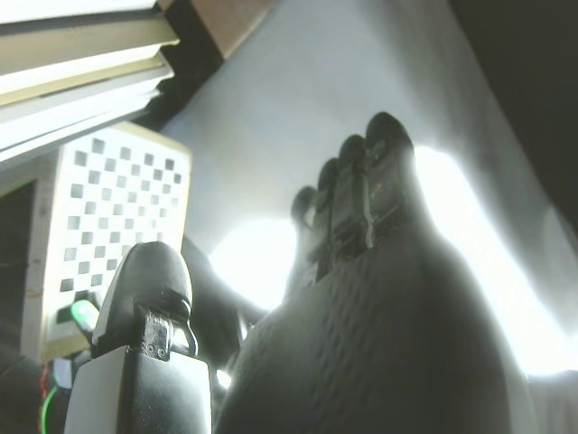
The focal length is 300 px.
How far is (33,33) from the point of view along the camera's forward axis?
0.496ft

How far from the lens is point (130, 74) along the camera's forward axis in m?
0.22

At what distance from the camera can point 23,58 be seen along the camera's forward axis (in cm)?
14.5

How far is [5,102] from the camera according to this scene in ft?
0.52

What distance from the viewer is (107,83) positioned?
204 mm

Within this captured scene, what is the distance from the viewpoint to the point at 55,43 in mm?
158
